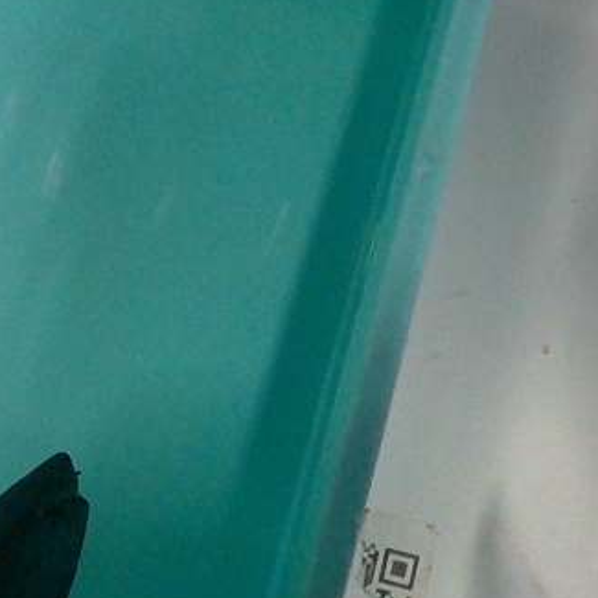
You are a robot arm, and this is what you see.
- How far must the end effector move forward until its tips are level with the small QR sticker at (394, 563)?
- roughly 36 mm
- What's the sideways correction so the jaws line up with the small QR sticker at (394, 563)?
- right 7 mm
